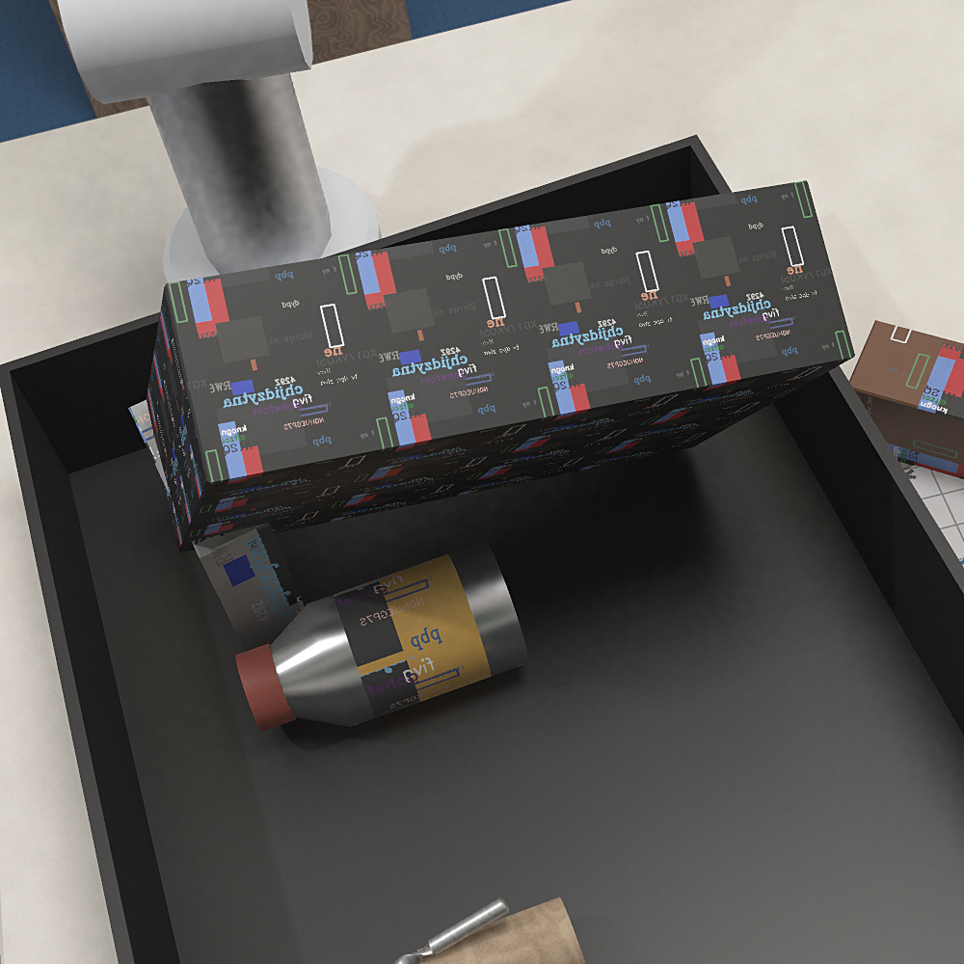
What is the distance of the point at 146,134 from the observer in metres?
0.83

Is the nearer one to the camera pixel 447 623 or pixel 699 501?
pixel 447 623

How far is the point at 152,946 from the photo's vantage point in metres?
0.54

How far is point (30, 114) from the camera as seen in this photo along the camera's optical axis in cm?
223.9

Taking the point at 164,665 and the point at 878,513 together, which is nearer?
the point at 878,513

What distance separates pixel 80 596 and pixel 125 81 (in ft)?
0.64

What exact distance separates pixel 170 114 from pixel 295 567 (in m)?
0.19

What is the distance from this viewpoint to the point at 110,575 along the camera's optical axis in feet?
2.20

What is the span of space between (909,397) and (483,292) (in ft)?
0.70

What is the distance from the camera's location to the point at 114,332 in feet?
2.13

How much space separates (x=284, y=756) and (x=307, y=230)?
8.99 inches

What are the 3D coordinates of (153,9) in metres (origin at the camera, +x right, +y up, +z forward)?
(-0.117, 0.169, 0.582)

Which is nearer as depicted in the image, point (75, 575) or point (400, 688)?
point (400, 688)

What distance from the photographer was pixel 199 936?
0.58 meters

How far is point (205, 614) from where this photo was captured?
2.146 feet

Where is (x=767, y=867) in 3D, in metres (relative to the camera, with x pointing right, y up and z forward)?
(0.100, -0.134, 0.568)

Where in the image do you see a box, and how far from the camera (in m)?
(484, 358), 0.496 m

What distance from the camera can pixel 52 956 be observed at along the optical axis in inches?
23.02
